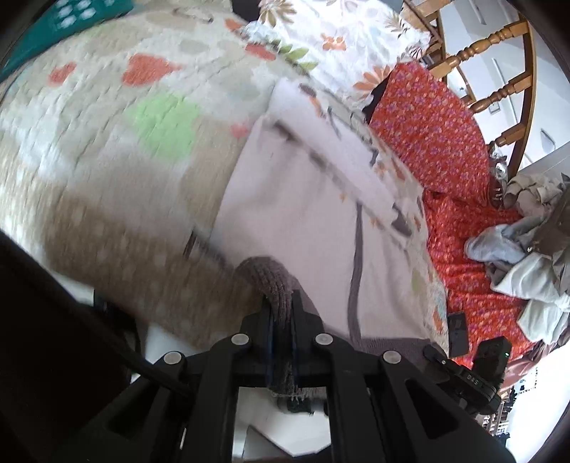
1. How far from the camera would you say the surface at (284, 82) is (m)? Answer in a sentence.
The camera is separated from the surface at (284, 82) by 0.371 metres.
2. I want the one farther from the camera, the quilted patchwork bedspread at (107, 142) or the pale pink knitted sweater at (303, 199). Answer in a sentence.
As for the quilted patchwork bedspread at (107, 142) and the pale pink knitted sweater at (303, 199), the farther away is the pale pink knitted sweater.
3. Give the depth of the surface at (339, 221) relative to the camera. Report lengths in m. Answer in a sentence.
From the lens, the surface at (339, 221) is about 0.302 metres away.
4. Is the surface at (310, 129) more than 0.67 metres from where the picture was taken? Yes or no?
No
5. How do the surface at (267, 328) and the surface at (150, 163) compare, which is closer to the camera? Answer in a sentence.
Of the two, the surface at (267, 328) and the surface at (150, 163), the one nearest the camera is the surface at (267, 328).
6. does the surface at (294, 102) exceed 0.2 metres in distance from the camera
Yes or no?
Yes
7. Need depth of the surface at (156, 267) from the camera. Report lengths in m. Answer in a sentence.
Seen from the camera, the surface at (156, 267) lies at a depth of 0.159 metres.
